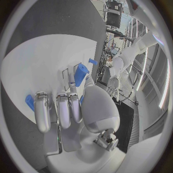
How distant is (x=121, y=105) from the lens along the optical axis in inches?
42.23

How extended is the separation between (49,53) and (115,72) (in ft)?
1.294

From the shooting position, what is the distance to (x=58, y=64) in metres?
0.093

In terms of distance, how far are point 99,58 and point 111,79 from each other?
0.762 ft

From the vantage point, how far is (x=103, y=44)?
0.454m

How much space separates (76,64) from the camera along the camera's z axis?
0.505ft

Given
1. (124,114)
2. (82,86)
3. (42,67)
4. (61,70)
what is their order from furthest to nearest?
1. (124,114)
2. (82,86)
3. (61,70)
4. (42,67)

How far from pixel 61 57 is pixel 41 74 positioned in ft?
0.171

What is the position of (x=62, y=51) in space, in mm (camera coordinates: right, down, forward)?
(-50, -61, 89)

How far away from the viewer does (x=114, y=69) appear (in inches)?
12.43

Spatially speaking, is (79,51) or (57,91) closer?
(57,91)

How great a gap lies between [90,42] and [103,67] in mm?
619

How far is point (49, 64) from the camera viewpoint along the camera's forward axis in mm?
75

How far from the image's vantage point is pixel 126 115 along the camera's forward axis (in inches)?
37.69

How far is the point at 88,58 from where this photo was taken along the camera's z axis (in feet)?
0.702

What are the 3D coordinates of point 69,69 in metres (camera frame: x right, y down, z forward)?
(-0.043, -0.040, 0.131)

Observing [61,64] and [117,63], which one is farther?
[117,63]

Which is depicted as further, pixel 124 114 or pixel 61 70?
pixel 124 114

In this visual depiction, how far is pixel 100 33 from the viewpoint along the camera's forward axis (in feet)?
0.816

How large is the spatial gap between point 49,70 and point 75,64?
3.24 inches

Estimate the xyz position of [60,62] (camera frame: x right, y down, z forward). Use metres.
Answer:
(-0.054, -0.044, 0.096)

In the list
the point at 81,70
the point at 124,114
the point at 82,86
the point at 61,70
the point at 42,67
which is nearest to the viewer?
the point at 42,67

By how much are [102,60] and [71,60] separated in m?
0.636
